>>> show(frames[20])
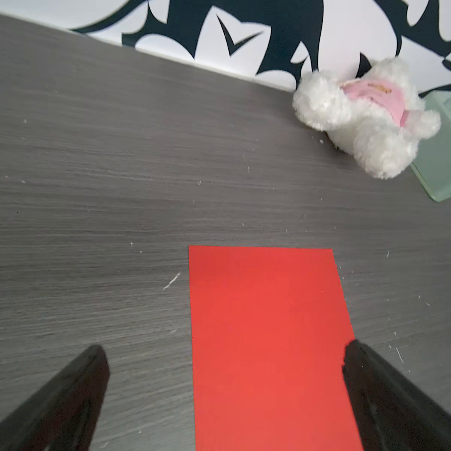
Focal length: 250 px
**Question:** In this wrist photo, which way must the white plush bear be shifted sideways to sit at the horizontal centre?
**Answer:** Left.

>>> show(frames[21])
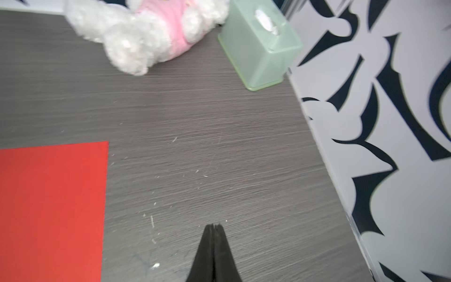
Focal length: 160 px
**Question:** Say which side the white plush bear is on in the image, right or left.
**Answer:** Left.

